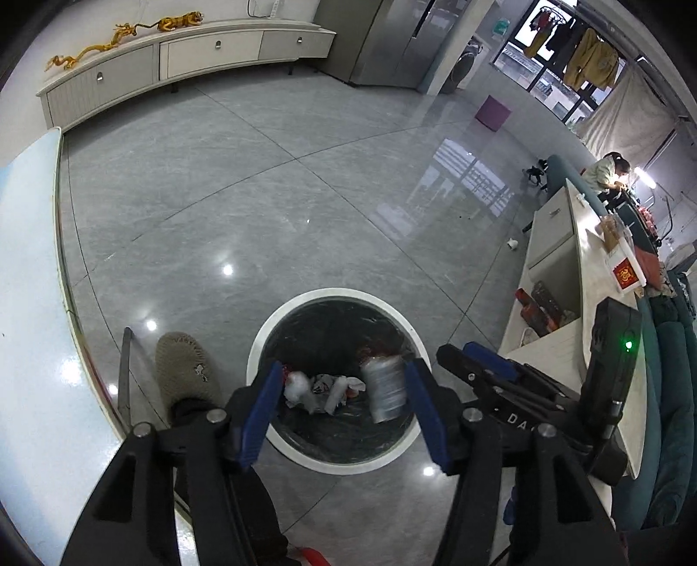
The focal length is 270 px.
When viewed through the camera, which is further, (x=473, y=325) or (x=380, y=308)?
(x=473, y=325)

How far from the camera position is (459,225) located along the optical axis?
1025mm

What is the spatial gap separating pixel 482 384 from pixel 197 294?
608 mm

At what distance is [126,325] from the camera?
0.472m

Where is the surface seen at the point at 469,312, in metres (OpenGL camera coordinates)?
(0.415, -0.064, -0.818)

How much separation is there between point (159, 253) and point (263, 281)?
0.303 metres

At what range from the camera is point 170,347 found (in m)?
0.439

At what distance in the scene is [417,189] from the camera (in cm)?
104.1

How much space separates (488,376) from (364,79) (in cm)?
204.2

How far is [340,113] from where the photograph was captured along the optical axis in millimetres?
1193

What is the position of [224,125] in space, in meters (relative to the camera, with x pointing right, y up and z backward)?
(-0.514, 0.718, -0.890)

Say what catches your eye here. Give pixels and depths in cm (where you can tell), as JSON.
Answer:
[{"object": "grey floor", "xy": [261, 196], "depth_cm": 76.3}, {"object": "silvery roll", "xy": [385, 387]}]

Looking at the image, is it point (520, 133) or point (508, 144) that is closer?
point (508, 144)

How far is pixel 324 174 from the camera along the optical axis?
0.898 m

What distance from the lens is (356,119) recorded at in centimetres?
120.6

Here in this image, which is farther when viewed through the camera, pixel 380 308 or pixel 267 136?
pixel 267 136

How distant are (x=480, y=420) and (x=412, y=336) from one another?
0.316 m

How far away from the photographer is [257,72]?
1.249 meters
